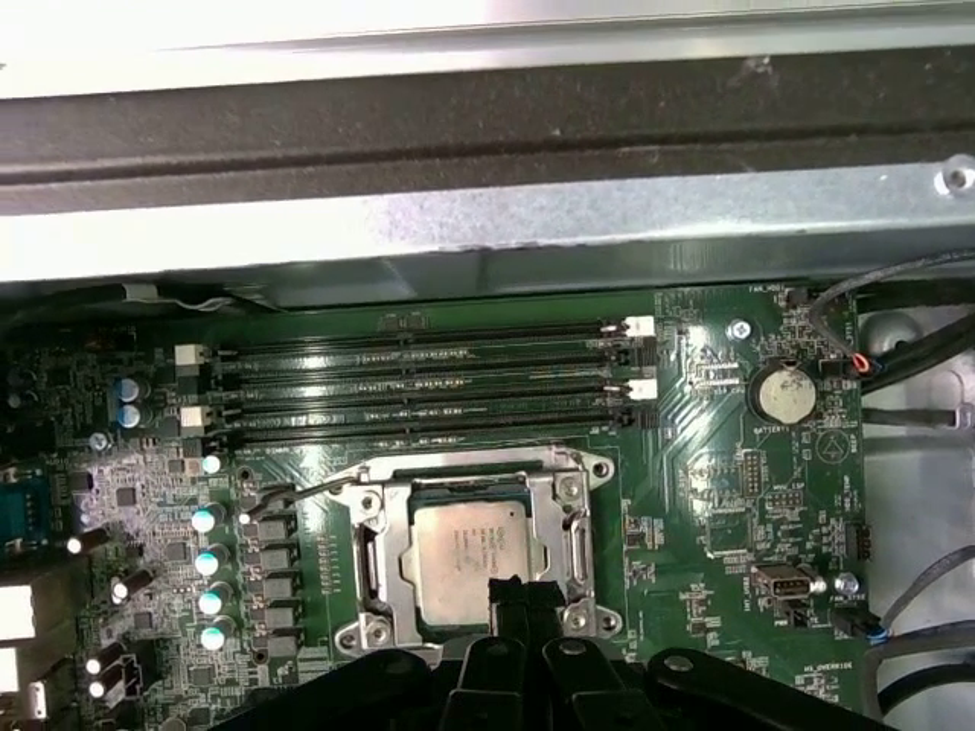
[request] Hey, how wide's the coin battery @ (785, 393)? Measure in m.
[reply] 0.023m
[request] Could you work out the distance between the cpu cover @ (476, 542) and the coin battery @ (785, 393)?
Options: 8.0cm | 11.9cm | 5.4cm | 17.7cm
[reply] 11.9cm
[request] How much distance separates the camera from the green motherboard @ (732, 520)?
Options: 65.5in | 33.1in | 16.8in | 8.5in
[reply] 8.5in
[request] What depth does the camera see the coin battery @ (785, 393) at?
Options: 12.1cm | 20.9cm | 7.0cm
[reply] 20.9cm
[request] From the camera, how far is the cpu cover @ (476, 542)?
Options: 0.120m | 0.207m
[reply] 0.207m
